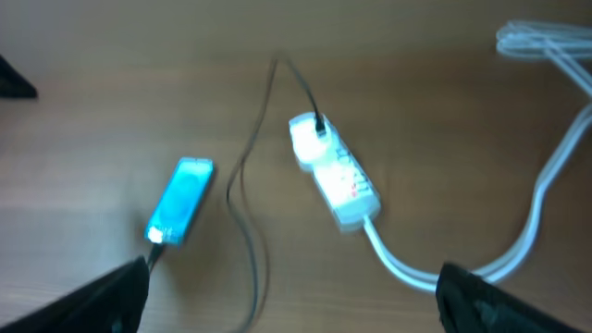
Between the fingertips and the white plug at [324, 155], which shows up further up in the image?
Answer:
the white plug at [324, 155]
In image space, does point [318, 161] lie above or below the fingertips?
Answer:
above
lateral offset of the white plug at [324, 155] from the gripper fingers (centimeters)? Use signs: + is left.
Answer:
-4
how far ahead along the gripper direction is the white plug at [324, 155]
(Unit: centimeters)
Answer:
34
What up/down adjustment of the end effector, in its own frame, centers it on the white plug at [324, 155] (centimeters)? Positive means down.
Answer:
10
